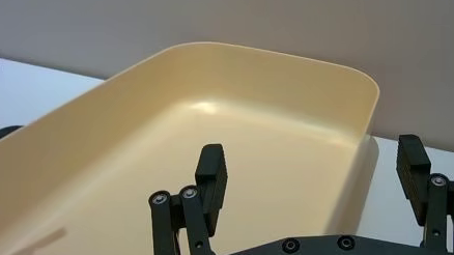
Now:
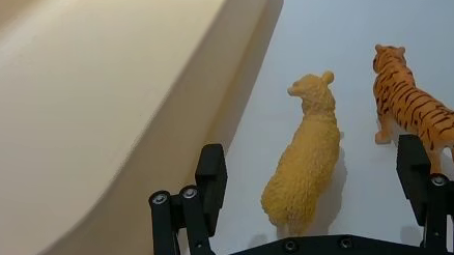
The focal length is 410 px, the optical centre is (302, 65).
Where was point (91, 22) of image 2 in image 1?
[203, 139]
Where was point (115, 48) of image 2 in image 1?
hidden
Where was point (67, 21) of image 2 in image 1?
[183, 135]
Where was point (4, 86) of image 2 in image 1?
[126, 192]
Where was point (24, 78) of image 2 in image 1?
[143, 186]
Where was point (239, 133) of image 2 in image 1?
out of view
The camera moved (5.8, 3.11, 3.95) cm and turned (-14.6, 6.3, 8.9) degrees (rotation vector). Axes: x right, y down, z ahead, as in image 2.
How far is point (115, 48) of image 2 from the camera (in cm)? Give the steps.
In image 1: hidden, so can't triangulate
Estimated depth ≈ 37.6 cm
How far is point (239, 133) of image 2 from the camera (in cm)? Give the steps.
In image 1: out of view, so can't triangulate
Estimated depth ≈ 29.4 cm
